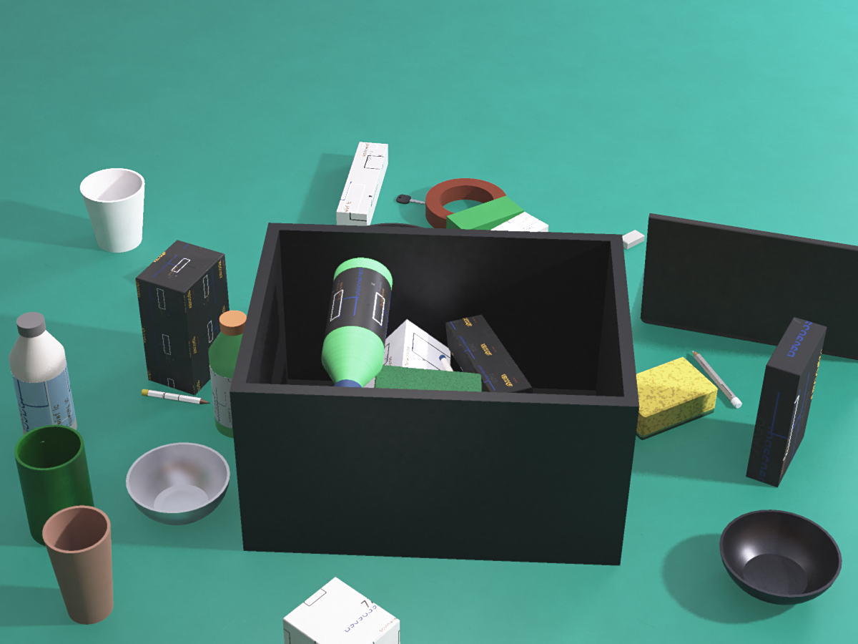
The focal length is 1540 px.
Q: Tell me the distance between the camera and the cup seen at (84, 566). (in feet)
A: 4.9 ft
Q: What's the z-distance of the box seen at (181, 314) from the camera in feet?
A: 5.8 ft
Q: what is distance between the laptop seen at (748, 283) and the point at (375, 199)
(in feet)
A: 1.9 ft
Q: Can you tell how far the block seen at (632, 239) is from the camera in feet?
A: 6.9 ft
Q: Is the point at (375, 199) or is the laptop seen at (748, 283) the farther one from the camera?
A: The point at (375, 199)
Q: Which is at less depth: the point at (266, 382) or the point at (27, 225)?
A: The point at (266, 382)
